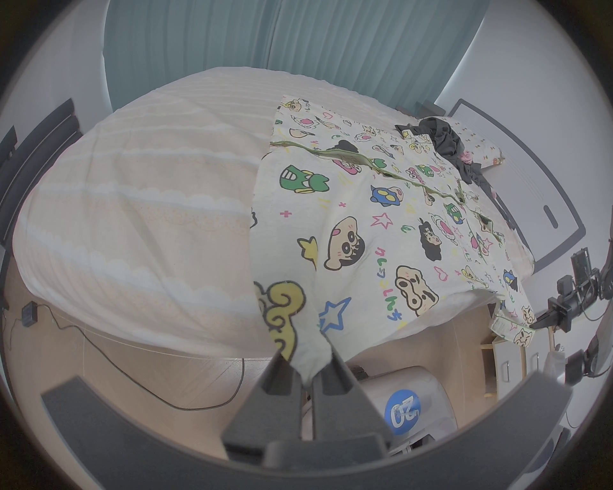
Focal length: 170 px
[INFO] the spot at (x=402, y=209) distance from viewpoint: 19.0 centimeters.
[INFO] the spot at (x=214, y=249) depth estimate: 11.2 centimeters.
[INFO] front-most of the spot at (x=348, y=221), the spot at (x=408, y=362): The spot at (x=348, y=221).
